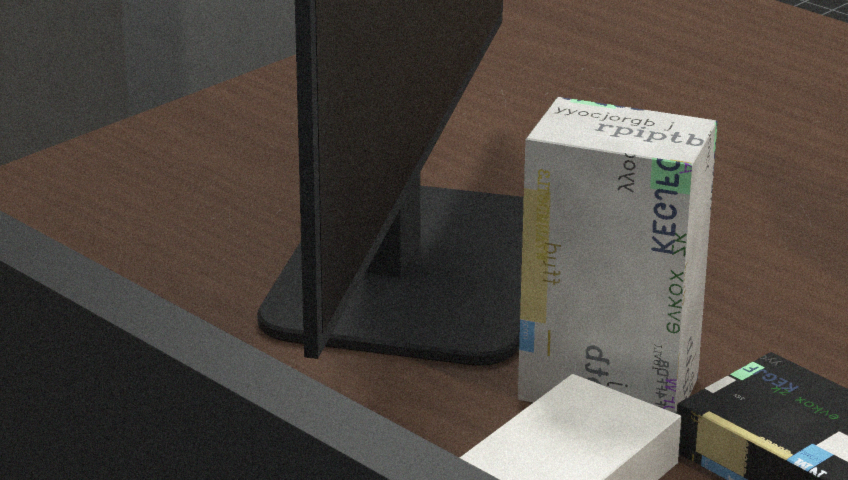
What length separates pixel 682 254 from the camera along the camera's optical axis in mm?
1176

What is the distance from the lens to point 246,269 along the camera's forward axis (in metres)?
1.403

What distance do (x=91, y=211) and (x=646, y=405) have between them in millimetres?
474

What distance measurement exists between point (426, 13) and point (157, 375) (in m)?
0.735

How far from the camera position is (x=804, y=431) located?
3.835ft

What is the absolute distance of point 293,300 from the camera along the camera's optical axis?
53.00 inches

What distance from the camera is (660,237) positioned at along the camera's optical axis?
117.6cm

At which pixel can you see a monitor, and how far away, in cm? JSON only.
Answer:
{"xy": [370, 177], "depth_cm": 121.5}

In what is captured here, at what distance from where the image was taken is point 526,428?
3.844 feet

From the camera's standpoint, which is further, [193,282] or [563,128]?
[193,282]

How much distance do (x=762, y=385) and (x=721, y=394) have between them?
0.088 feet

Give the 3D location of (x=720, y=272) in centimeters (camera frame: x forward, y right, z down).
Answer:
(140.3, 19.9, 2.2)

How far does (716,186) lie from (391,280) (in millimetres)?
283

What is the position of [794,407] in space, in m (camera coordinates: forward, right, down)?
(1.191, 0.211, 0.095)

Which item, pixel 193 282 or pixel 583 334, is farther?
pixel 193 282

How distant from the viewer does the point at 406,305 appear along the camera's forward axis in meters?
1.341

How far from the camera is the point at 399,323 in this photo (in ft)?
4.334
